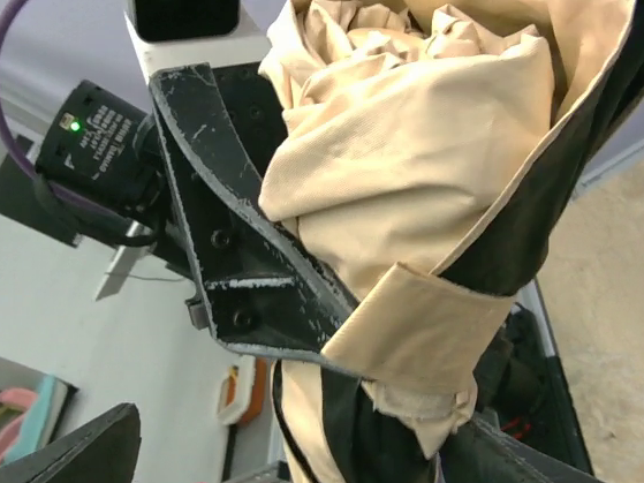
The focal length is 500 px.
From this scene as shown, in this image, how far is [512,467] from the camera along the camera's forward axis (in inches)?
3.26

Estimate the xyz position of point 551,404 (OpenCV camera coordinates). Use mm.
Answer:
(229, 163, 515)

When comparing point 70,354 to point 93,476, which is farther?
point 70,354

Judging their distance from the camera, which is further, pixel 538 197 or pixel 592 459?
pixel 592 459

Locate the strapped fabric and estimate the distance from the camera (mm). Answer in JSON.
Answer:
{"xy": [414, 129], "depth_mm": 97}

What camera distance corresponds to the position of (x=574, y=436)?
485mm

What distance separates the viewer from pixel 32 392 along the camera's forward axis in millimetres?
1656

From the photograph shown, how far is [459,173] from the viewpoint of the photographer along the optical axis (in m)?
0.10

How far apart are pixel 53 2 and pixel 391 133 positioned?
549mm

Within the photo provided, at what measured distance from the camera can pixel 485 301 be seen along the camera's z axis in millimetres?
111

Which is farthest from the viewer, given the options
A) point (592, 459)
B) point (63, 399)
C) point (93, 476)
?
point (63, 399)

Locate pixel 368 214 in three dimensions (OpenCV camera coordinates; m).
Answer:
(0.010, -0.006, 0.115)

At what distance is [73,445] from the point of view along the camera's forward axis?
8.7 centimetres

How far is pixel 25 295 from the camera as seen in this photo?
1761 mm

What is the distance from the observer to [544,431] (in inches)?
20.02

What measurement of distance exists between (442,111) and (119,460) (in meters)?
0.10

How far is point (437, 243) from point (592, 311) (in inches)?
19.07
